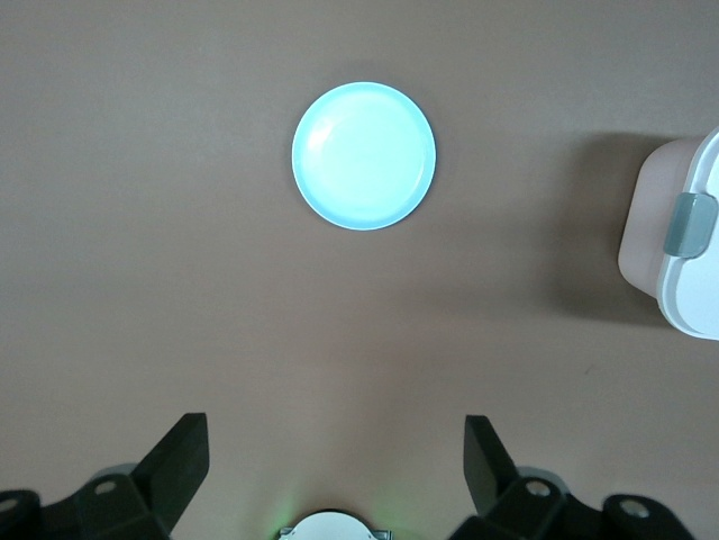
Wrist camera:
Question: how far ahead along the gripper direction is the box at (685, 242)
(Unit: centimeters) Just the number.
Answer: 28.3

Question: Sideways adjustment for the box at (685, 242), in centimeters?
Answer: 33.9 to the right

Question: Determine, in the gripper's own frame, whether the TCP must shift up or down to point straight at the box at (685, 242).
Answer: up

